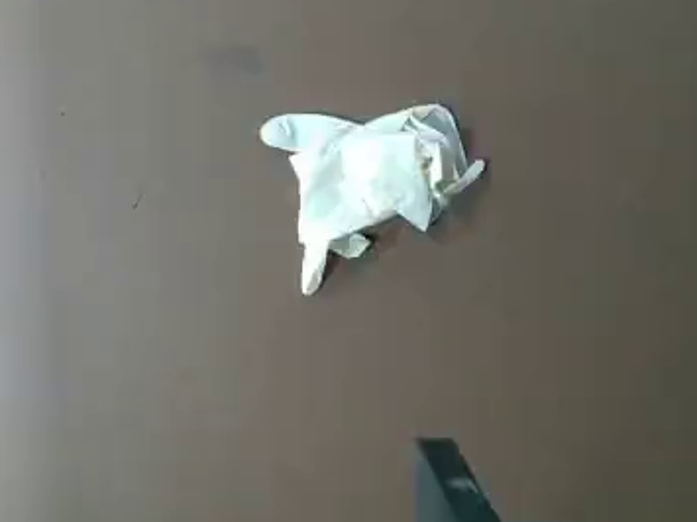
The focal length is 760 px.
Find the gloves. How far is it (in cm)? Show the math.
Location: (368, 179)
Opposite edges: (298, 204), (467, 158)
Apparent size = √((467 - 298)² + (204 - 158)²) = 175 px
True size ≈ 15.1 cm
Depth = focal length · true size / apparent size = 760 · 15.1 / 175 = 65.6 cm
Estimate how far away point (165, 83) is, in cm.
66.4
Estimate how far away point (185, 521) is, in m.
0.675
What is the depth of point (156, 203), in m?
0.667
